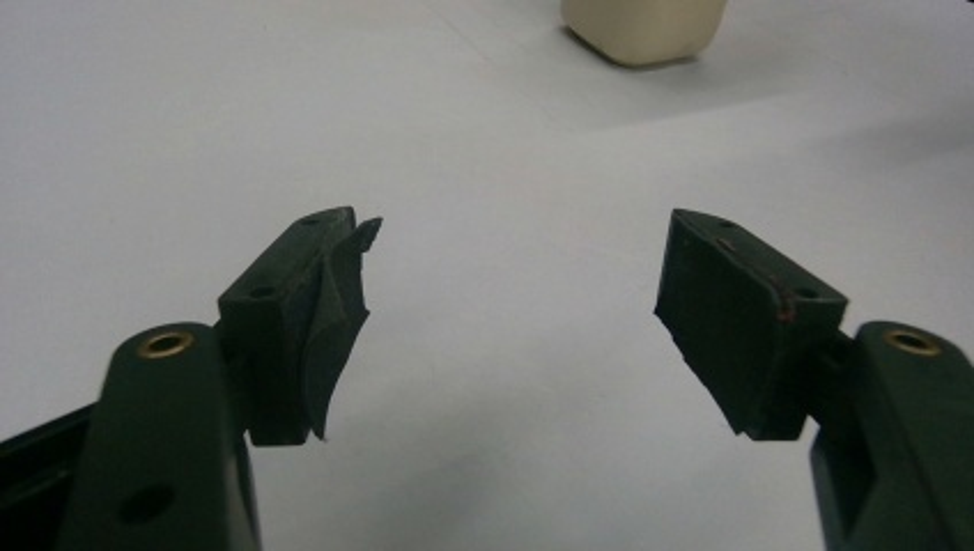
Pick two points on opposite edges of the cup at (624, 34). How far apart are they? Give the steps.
Actual size ≈ 8.8 cm
Edges: (570, 34), (715, 34)
Size in pixels = 715 - 570 = 145 px
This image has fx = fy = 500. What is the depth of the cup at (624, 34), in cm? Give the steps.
Depth = focal length * actual size / size in pixels = 500 * 8.8 / 145 = 30.3 cm
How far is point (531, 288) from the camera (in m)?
0.177
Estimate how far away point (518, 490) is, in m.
0.129
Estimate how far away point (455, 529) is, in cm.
12.1
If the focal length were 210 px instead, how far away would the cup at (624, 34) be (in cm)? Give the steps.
Depth = focal length * actual size / size in pixels = 210 * 8.8 / 145 = 12.7 cm
